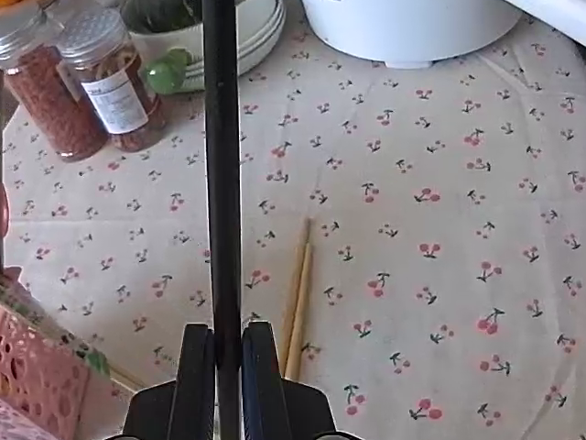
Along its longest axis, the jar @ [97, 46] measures 0.13m.
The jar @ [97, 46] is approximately 0.05m in width.
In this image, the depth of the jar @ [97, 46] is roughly 0.42m.
